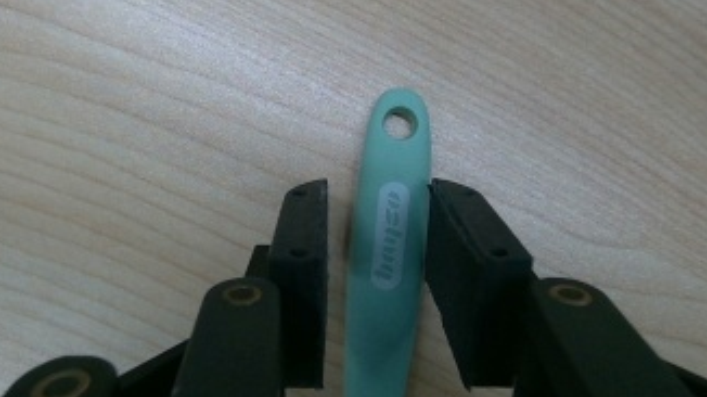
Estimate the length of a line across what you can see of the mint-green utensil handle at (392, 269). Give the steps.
Real span ≈ 1.5 cm
Opposite edges: (347, 266), (422, 272)
Apparent span = √((422 − 347)² + (272 − 266)²) = 75 px
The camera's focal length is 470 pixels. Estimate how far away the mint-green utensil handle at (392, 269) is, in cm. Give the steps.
Distance = focal length × real span / apparent span = 470 × 1.5 / 75 = 9.4 cm
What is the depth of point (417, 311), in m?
0.10
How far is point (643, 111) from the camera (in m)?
0.12
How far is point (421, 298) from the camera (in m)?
0.10
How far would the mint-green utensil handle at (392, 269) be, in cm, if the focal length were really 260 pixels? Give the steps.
Distance = focal length × real span / apparent span = 260 × 1.5 / 75 = 5.2 cm
